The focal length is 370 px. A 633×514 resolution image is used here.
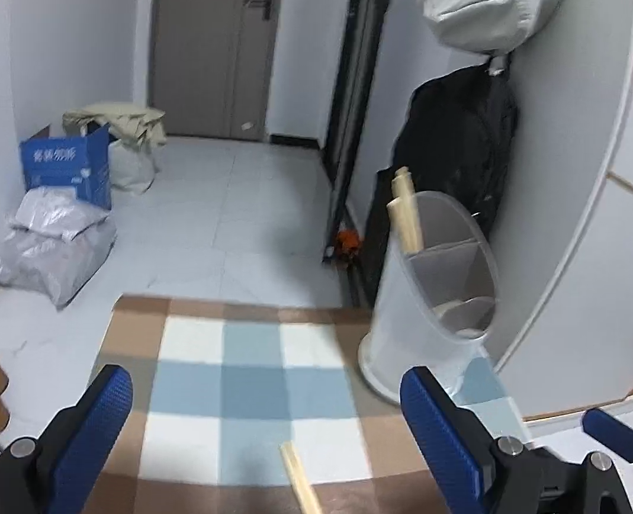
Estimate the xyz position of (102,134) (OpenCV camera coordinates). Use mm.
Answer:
(-777, -474, 1136)

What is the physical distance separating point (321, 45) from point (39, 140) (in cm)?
187.2

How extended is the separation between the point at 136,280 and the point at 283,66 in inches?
73.00

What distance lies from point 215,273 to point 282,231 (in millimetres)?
397

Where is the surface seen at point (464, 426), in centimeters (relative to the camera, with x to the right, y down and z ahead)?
(3.9, 4.1, 7.9)

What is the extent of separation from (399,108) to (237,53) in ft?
5.247

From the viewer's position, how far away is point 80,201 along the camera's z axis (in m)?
1.047

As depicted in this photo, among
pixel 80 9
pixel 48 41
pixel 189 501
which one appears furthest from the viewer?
pixel 80 9

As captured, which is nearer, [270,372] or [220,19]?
[270,372]

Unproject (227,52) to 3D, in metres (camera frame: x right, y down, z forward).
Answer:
(-0.549, -1.383, 2.132)

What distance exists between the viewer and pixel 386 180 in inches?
28.54

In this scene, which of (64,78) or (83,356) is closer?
(83,356)

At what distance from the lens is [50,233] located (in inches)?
36.12

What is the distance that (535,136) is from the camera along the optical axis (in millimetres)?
489

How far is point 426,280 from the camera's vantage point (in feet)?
1.022

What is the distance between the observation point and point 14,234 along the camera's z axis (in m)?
0.905

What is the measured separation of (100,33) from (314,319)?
1.926 m

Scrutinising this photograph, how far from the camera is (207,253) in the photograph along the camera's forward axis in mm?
1236

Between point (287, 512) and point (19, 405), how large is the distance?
0.748 m

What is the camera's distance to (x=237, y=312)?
40.4 centimetres

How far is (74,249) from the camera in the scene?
912 millimetres

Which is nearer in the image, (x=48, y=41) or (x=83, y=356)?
(x=83, y=356)

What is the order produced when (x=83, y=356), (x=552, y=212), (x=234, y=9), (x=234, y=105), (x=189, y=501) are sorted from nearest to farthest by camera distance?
1. (x=189, y=501)
2. (x=552, y=212)
3. (x=83, y=356)
4. (x=234, y=9)
5. (x=234, y=105)
